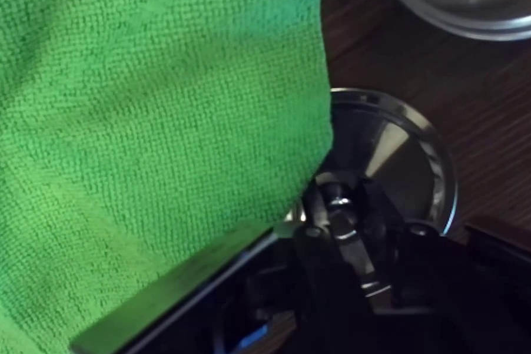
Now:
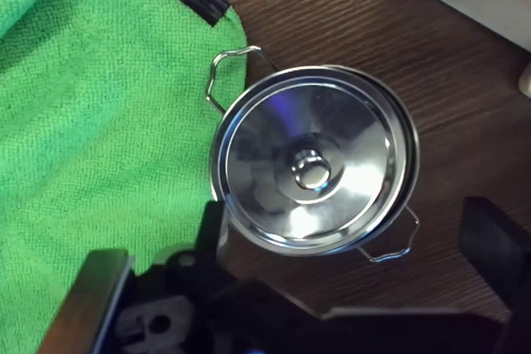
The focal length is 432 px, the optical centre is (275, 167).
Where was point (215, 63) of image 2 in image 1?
out of view
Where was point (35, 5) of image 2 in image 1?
out of view
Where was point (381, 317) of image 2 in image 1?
on the gripper
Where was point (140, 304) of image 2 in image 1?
on the gripper
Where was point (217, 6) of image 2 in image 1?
out of view
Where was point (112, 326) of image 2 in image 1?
on the gripper
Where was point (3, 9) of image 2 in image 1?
out of view
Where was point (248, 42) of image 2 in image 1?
out of view
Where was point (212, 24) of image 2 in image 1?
out of view
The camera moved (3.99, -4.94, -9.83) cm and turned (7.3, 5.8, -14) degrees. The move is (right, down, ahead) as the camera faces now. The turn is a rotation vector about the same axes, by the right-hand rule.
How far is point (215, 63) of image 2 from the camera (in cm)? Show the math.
In image 1: out of view, so can't triangulate
Estimated depth ≈ 22.3 cm
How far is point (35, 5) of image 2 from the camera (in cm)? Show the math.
In image 1: out of view, so can't triangulate
Estimated depth ≈ 21.0 cm
